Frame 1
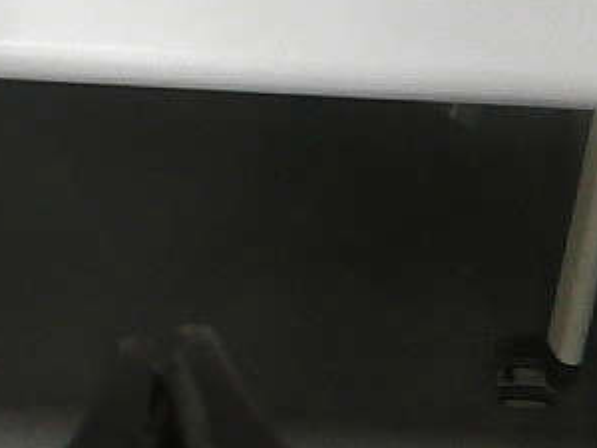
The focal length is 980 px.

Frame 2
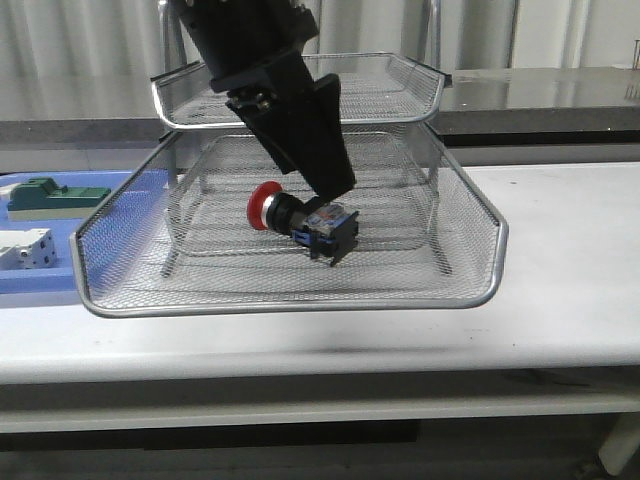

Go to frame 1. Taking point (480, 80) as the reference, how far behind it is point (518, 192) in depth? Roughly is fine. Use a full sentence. The depth gap between point (480, 80) and the farther point (518, 192) is 77cm.
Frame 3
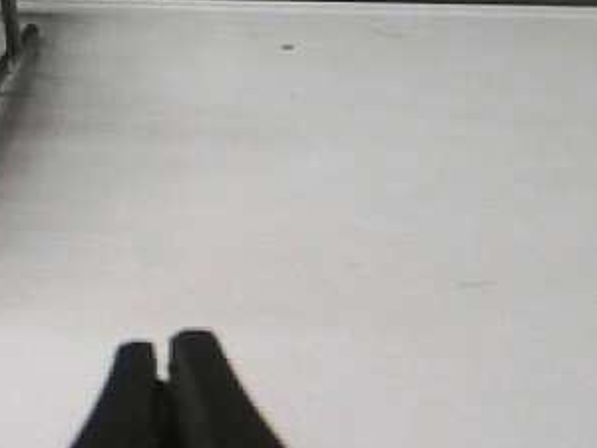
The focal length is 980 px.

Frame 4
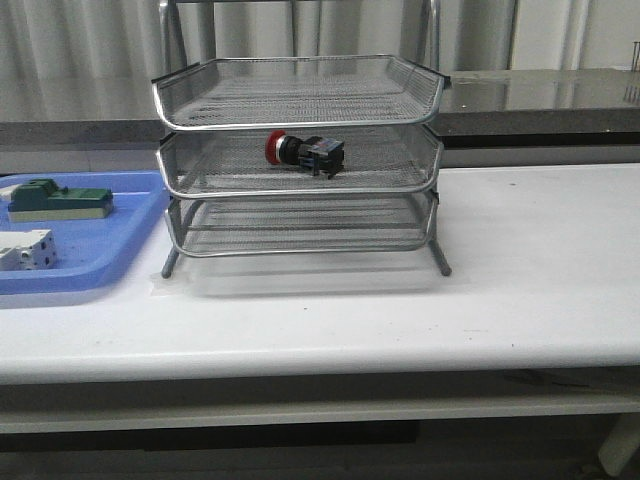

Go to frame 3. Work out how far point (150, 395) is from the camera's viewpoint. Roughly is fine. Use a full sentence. Point (150, 395) appears at a camera distance of 10cm.
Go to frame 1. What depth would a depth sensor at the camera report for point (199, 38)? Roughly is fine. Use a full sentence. Looking through the camera, point (199, 38) is about 40cm away.
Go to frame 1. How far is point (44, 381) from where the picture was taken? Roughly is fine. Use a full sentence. Along the camera's viewing axis, point (44, 381) is 106cm out.
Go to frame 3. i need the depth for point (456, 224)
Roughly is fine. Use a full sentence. In camera coordinates, point (456, 224) has a depth of 49cm.
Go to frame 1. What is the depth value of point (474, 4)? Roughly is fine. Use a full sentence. From the lens, point (474, 4) is about 42cm away.
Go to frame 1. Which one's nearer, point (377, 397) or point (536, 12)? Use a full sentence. Between point (536, 12) and point (377, 397), the nearer to the camera turns out to be point (536, 12).
